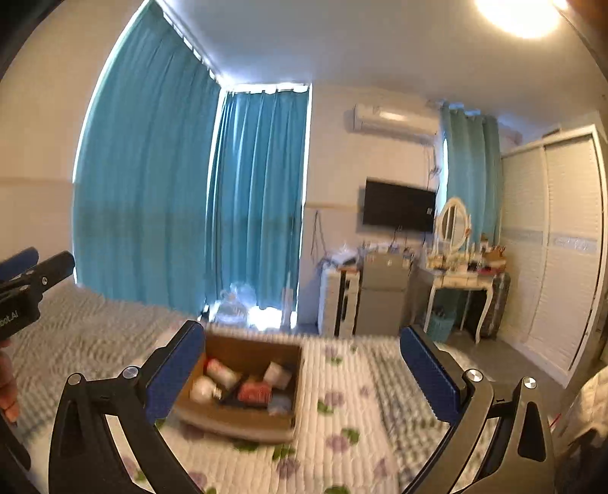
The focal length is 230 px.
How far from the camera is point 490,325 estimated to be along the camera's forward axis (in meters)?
1.731

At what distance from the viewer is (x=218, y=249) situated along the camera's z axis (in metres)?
2.299

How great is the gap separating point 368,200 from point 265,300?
1.413 metres

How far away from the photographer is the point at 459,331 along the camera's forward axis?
2.017 meters

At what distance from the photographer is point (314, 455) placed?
287 millimetres

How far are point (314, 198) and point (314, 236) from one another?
0.369 metres

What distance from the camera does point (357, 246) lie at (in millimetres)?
2167

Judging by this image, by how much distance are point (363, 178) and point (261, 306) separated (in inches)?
64.53

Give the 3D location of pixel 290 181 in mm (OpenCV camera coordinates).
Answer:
(-131, -719, 2208)

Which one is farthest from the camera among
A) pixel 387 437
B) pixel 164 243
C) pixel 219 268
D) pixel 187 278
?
pixel 219 268

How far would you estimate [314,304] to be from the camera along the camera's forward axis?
229.3 cm

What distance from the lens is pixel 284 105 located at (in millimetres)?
2101

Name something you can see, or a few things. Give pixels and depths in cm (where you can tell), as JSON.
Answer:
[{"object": "red-capped white bottle", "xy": [222, 371], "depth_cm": 44.0}, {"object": "wardrobe", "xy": [562, 247]}, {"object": "small fridge", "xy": [384, 300], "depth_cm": 184.0}, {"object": "dressing table", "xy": [464, 285], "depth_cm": 168.6}, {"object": "white block", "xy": [277, 373], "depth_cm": 45.2}, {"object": "water jug", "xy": [236, 304]}]

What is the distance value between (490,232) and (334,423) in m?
2.628

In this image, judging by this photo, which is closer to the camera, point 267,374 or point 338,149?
point 267,374

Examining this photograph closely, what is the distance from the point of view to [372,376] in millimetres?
502

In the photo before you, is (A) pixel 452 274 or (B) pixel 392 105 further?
(B) pixel 392 105

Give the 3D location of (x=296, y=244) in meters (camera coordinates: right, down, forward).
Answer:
(-0.068, -0.108, 2.280)
